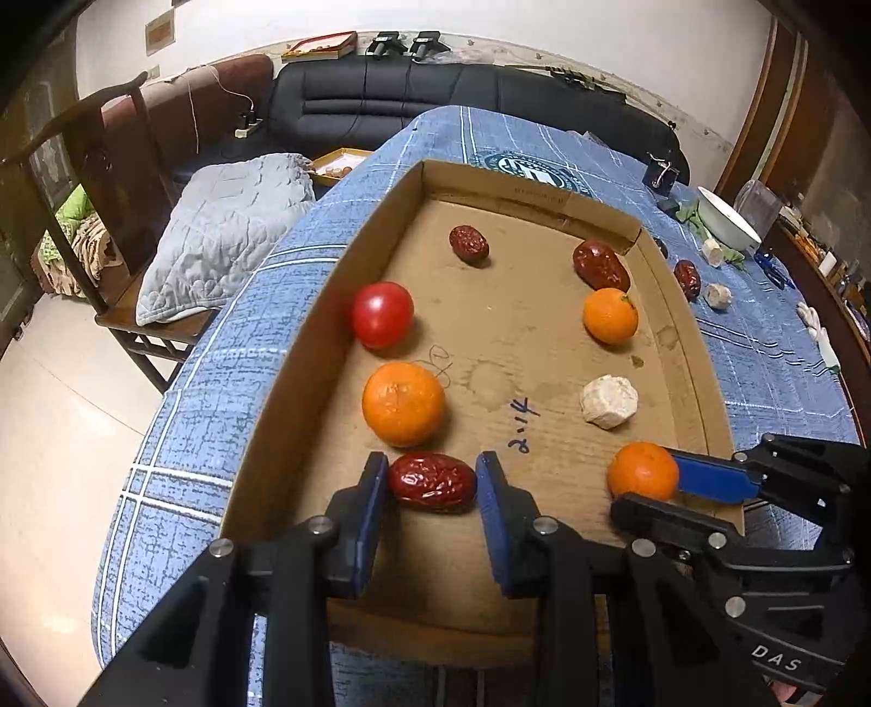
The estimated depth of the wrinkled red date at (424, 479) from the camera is 10.9 cm.
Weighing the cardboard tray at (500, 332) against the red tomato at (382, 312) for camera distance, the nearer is the red tomato.
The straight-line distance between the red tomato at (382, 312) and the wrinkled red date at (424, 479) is 7.4 cm.
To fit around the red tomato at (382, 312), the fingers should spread 2.8 cm.
